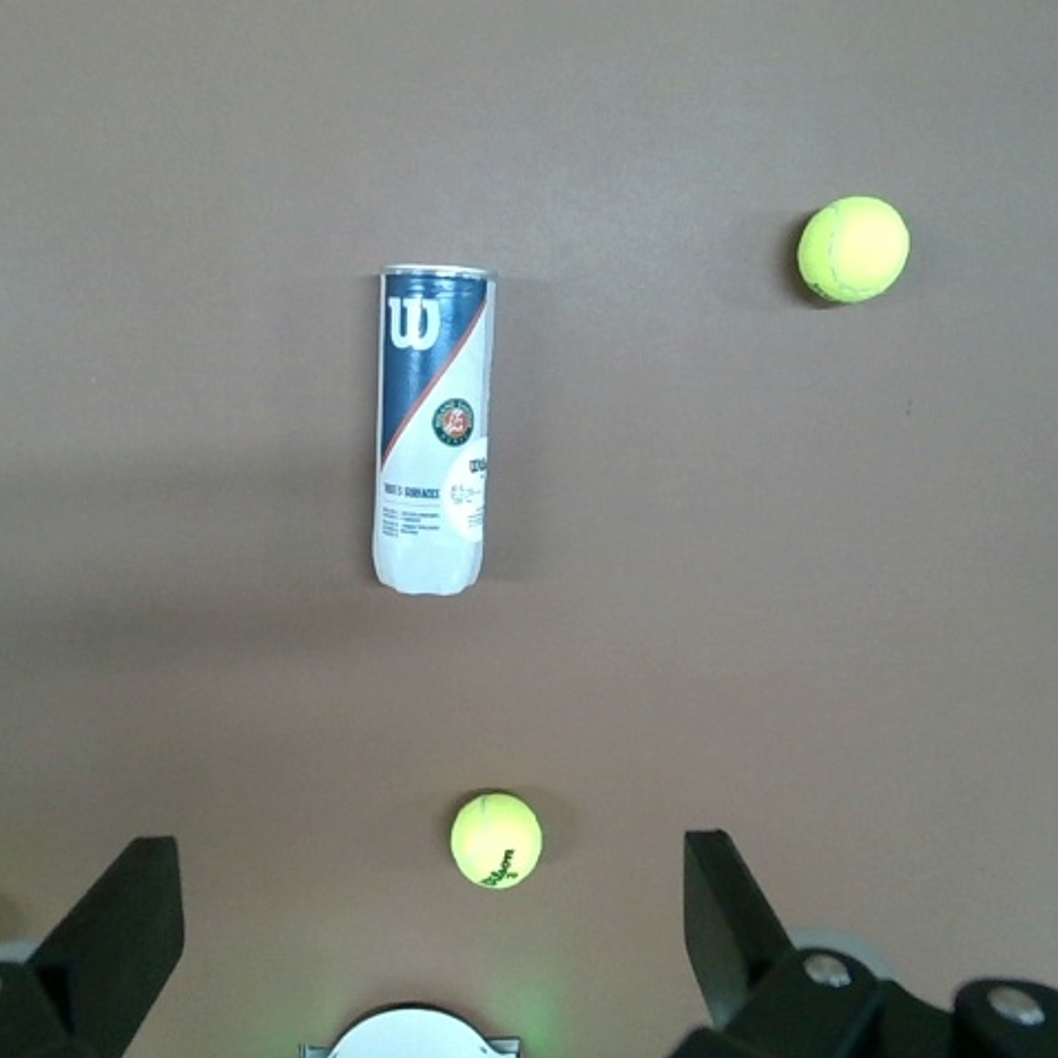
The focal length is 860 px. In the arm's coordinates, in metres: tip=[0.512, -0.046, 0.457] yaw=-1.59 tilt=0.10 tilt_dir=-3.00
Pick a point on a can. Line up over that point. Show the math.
Can: at (437, 308)
Where the gripper would land: (456, 494)
Error right in the image ≈ -0.009 m
Error up in the image ≈ 0.115 m
Image right, in the arm's axes = (cos(yaw), sin(yaw)) = (cos(-1.59), sin(-1.59)) = (-0.019, -1.000)
Image up, in the arm's axes = (-sin(yaw), cos(yaw)) = (1.000, -0.019)
Move = error right × image right + error up × image up = -0.009 × (-0.019, -1.000) + 0.115 × (1.000, -0.019) = (0.115, 0.007) m
Goal = tip + move = (0.512, -0.046) + (0.115, 0.007) = (0.627, -0.039) m
Distance to move = √(0.115² + 0.007²) = 0.115 m
Lined up to begin with (within 0.02 m)? 0.115 ≥ 0.02, so no
